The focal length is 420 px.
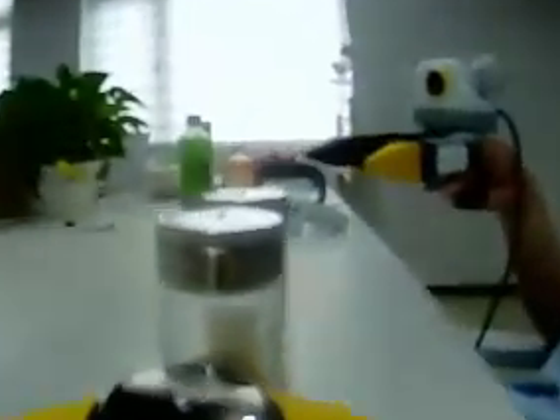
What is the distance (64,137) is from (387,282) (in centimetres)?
77.8

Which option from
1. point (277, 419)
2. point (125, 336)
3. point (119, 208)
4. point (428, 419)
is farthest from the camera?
point (119, 208)

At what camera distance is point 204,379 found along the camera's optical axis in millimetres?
113

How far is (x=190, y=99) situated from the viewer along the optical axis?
247.7 centimetres

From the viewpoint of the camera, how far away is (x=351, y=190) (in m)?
2.469

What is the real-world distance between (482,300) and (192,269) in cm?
271.4

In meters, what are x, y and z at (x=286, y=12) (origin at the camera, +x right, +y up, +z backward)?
(0.090, 1.212, -2.355)

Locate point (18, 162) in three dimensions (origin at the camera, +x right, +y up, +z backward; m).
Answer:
(-0.612, 0.119, -0.830)

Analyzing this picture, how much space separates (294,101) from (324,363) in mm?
2297

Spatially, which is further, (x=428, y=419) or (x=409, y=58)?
(x=409, y=58)

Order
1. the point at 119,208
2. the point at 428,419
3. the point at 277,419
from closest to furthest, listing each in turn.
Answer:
1. the point at 277,419
2. the point at 428,419
3. the point at 119,208

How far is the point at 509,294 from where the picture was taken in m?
2.422

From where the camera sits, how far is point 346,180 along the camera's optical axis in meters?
2.463

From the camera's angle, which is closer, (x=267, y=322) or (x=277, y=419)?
(x=277, y=419)

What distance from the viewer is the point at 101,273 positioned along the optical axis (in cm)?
47.0

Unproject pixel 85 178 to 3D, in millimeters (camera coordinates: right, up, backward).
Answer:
(-420, 72, -826)

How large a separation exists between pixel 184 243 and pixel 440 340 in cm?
25.2

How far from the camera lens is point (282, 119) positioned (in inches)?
97.18

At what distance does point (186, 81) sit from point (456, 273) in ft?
6.955

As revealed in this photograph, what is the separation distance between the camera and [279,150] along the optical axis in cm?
249.3

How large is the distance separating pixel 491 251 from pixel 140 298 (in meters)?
2.606

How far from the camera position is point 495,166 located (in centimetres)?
35.3

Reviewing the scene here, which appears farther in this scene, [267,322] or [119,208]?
[119,208]
